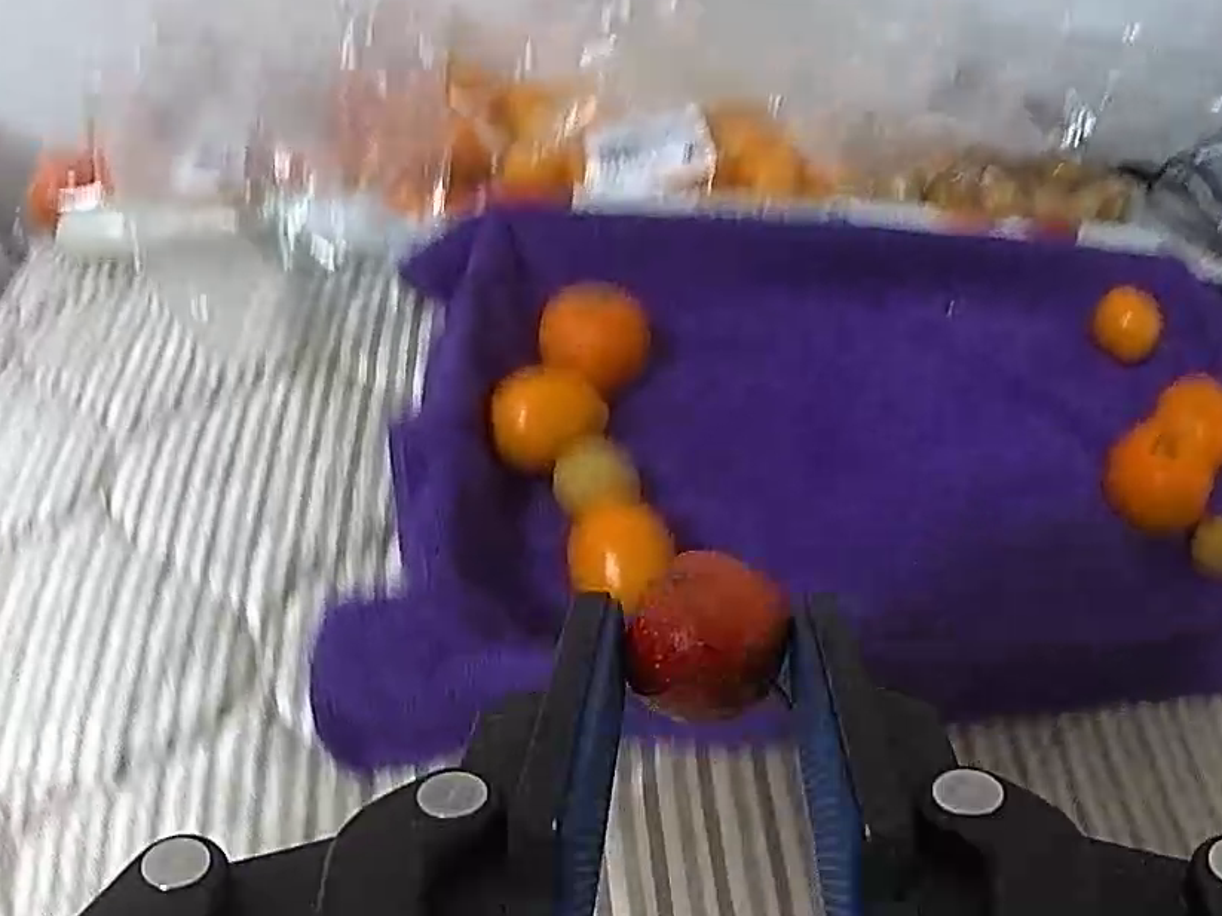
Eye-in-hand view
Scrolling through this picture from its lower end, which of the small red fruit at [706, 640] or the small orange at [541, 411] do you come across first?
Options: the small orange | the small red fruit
the small red fruit
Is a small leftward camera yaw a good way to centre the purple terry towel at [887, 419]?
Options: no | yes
no
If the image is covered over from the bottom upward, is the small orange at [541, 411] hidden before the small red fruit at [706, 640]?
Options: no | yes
no
